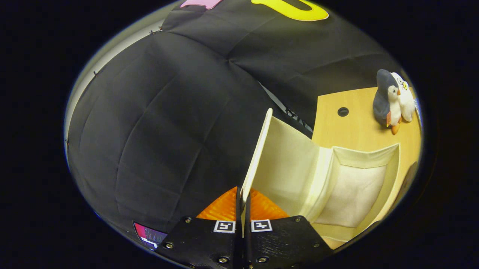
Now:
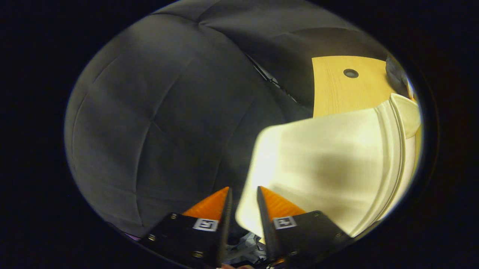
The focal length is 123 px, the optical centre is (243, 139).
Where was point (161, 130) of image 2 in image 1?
[208, 152]
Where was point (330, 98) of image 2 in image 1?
[325, 133]
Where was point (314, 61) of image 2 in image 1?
[319, 99]
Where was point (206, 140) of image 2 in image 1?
[239, 160]
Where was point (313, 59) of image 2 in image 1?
[319, 97]
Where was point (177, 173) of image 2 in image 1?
[216, 182]
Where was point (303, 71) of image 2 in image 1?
[313, 105]
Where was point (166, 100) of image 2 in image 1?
[213, 131]
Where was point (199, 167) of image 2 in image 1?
[232, 179]
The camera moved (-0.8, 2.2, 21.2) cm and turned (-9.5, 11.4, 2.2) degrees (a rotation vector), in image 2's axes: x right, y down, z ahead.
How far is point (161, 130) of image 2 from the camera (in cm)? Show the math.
Same point in image 1: (208, 152)
Lens distortion: too large to triangulate
Estimated depth ~ 36.9 cm
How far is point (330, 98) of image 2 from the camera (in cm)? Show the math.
Same point in image 1: (325, 133)
Lens distortion: too large to triangulate
Estimated depth ~ 27.7 cm
